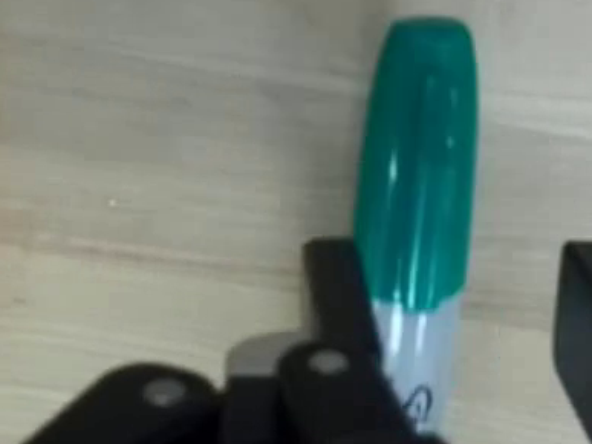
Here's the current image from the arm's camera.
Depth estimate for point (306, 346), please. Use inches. 5.1 inches
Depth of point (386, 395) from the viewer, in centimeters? 12.1 centimeters
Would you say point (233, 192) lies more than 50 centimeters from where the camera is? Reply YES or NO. NO
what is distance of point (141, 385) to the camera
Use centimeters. 11.8 centimeters
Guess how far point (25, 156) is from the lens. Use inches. 8.5 inches
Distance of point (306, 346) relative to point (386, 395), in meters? 0.013 meters
